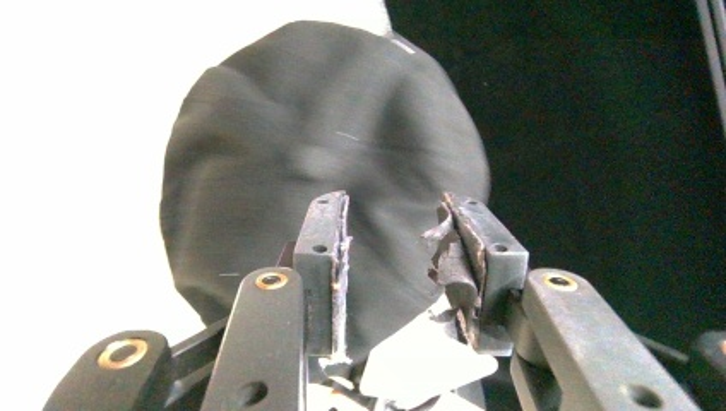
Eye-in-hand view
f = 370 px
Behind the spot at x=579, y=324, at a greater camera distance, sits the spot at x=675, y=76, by 33.0 inches.
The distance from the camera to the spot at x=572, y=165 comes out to 43.3 inches.
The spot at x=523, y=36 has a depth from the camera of 44.4 inches.
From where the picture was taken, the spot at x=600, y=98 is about 40.0 inches away.
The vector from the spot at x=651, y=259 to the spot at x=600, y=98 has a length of 18.4 inches.
